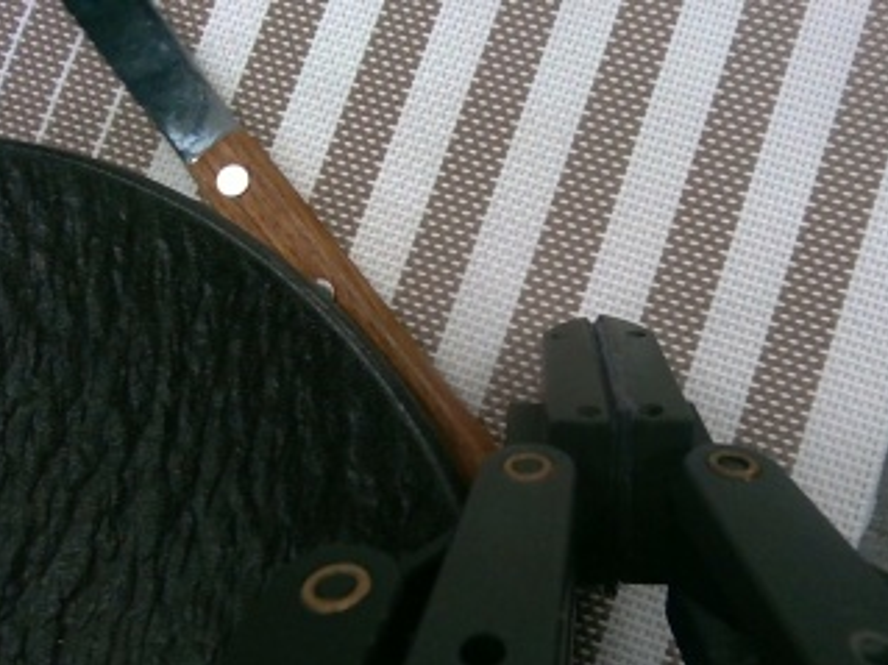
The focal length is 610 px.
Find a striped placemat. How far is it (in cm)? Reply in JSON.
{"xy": [683, 165], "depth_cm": 11.4}
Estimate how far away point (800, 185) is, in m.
0.112
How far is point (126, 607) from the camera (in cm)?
10.2
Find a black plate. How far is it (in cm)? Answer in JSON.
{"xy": [190, 438], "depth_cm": 10.0}
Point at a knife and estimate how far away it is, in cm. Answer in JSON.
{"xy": [243, 187], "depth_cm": 11.0}
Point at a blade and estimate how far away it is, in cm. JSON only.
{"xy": [129, 34], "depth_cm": 11.5}
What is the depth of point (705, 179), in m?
0.113
